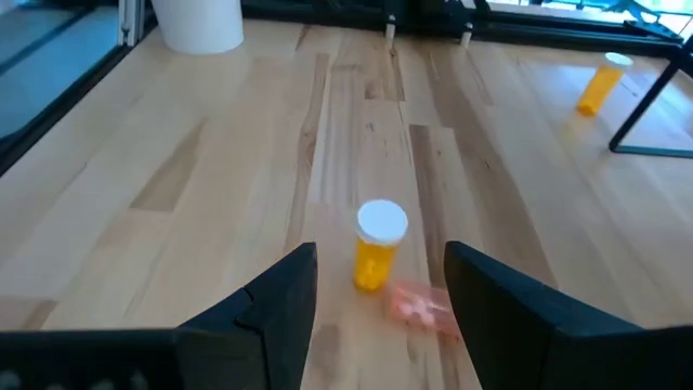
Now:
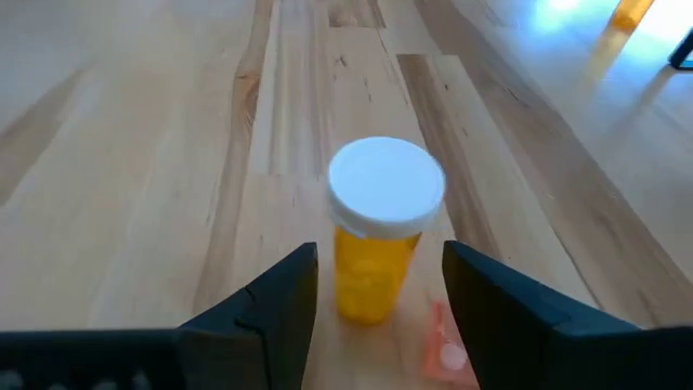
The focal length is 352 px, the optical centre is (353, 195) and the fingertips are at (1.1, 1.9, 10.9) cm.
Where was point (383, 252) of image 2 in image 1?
[378, 252]
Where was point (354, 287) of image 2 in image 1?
[363, 271]
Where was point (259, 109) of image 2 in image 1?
[315, 159]
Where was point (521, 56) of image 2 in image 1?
[499, 133]
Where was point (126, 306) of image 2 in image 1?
[240, 273]
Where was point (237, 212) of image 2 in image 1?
[301, 226]
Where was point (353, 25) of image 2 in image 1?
[381, 98]
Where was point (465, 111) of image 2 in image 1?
[448, 171]
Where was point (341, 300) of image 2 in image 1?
[356, 277]
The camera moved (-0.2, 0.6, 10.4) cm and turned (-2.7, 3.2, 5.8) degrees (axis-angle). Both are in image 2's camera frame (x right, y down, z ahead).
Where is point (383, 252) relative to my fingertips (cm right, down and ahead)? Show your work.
Match in image 1: (378, 252)
Lens distortion: small
Without the rotation = (378, 252) rotated by (2.7, -3.2, -5.8) degrees = (363, 233)
Shift in x = 363 - 383 = -20 px
Pixels from centre = 363 - 353 = 10 px
Depth = (focal length * move right - pixels from centre * move ahead) / shift = (352 * (-0.2) - 10 * 10.4) / (-20) = (-70.4 - 104) / (-20) = -174.4 / (-20) = 8.7 cm
Right of the camera = (x - centre x) * depth / focal length = (383 - 353) * 8.7 / 352 = 0.7 cm
Down from the camera = (y - centre y) * depth / focal length = (252 - 195) * 8.7 / 352 = 1.4 cm
Offset = (right, down, depth) - fingertips = (0.7, 1.4, 8.7) - (1.1, 1.9, 10.9) = (-0.4, -0.5, -2.2) cm
Between the fingers? maybe
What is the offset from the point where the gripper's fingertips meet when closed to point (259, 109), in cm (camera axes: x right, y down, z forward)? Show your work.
Match in image 1: (315, 159)
Lens distortion: small
Without the rotation = (315, 159) rotated by (2.7, -3.2, -5.8) degrees = (290, 147)
Shift in y = 147 - 109 = 38 px
Pixels from centre = 147 - 195 = -48 px
Depth = (focal length * move down - pixels from centre * move ahead) / shift = (352 * 0.6 - (-48) * 10.4) / 38 = (211.2 - (-499.2)) / 38 = 710.4 / 38 = 18.7 cm
Right of the camera = (x - centre x) * depth / focal length = (259 - 353) * 18.7 / 352 = -5.0 cm
Down from the camera = (y - centre y) * depth / focal length = (109 - 195) * 18.7 / 352 = -4.6 cm
Offset = (right, down, depth) - fingertips = (-5.0, -4.6, 18.7) - (1.1, 1.9, 10.9) = (-6.1, -6.5, 7.8) cm
Between the fingers? no
